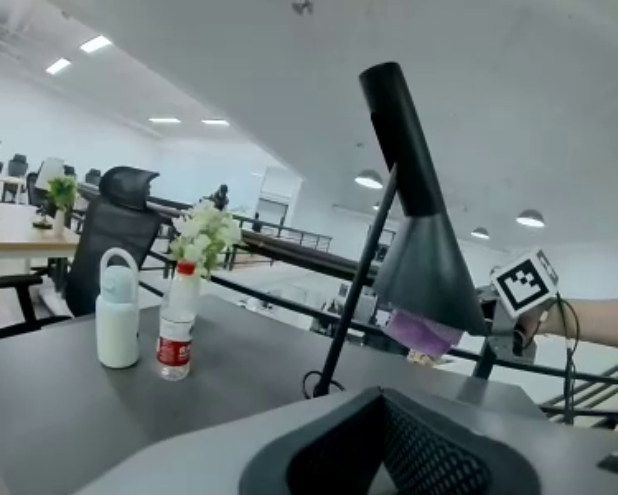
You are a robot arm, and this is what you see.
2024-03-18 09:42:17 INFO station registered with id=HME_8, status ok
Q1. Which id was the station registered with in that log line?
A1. The station was registered with the id HME_8.

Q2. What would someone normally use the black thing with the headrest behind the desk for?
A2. Sitting on

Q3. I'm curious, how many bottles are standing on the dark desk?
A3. Two bottles

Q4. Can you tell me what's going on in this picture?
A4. It shows a dark desk with a black lamp, bottles and pale flowers in a bright, white-walled office, with an arm reaching in from the right.

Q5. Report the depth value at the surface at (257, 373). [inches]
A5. 20.8 inches

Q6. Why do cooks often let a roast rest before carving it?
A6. Resting helps the meat hold on to its juices when it is cut.

